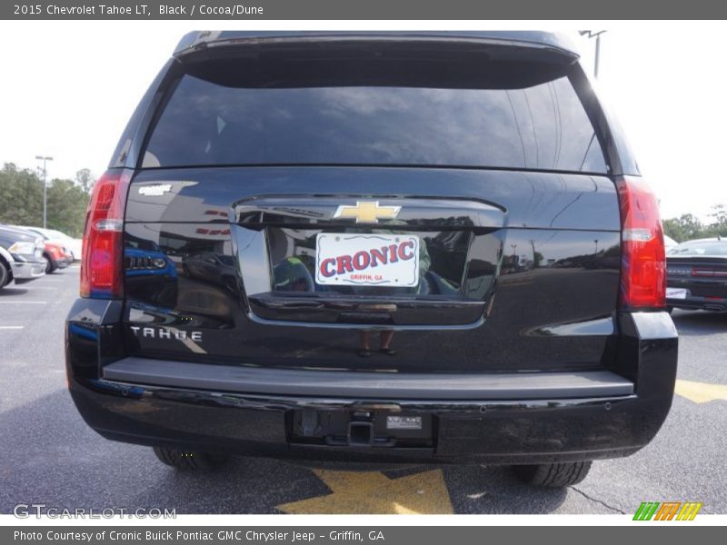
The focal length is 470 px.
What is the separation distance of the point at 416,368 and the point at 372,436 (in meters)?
0.28

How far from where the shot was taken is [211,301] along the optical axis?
1691mm

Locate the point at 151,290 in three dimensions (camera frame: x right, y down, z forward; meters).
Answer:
(-0.78, 0.06, 1.72)

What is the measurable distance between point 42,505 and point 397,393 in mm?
1832

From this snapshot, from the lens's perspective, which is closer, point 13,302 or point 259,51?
point 259,51

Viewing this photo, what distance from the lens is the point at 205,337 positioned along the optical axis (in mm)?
1697

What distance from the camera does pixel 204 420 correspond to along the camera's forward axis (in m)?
1.61

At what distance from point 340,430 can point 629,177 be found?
137 cm

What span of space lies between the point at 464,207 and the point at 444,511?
1426 millimetres

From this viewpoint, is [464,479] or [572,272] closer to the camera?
[572,272]

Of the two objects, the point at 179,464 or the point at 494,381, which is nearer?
the point at 494,381

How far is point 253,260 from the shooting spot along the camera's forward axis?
1.67m

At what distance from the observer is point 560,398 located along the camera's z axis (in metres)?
1.58

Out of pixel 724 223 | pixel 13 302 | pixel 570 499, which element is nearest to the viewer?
pixel 570 499

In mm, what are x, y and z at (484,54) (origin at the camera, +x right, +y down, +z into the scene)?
(461, -830, 1791)

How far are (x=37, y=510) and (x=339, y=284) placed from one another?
70.9 inches

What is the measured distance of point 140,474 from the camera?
2.43 m

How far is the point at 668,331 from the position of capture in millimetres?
1658

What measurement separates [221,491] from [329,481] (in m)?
0.53

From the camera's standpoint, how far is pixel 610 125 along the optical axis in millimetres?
1771

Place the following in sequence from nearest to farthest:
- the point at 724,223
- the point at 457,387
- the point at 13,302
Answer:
the point at 457,387 → the point at 13,302 → the point at 724,223

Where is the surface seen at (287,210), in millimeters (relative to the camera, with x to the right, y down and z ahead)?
(-265, -217, 1645)

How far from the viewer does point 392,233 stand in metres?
1.65
